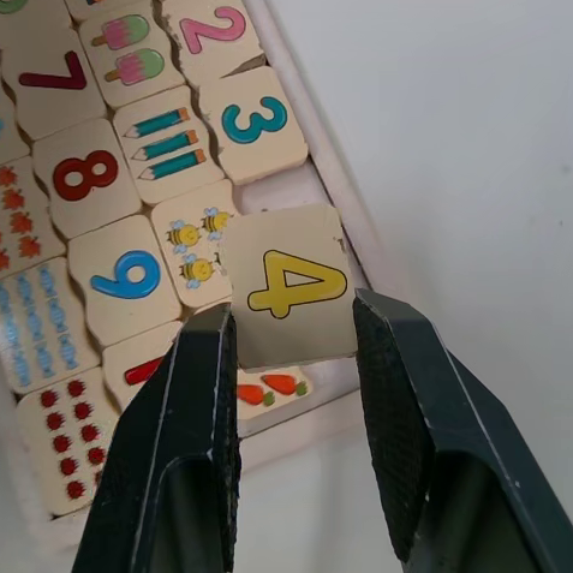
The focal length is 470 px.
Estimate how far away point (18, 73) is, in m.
0.155
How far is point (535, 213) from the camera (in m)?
0.147
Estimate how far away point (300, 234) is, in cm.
10.2
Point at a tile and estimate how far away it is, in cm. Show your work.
Position in the image: (84, 173)
Opposite edges: (48, 191), (125, 162)
Size in pixels = sqrt((125 - 48)^2 + (191 - 162)^2) = 82 px
True size ≈ 2.6 cm
Distance from the camera = focal length * true size / size in pixels = 470 * 2.6 / 82 = 14.9 cm
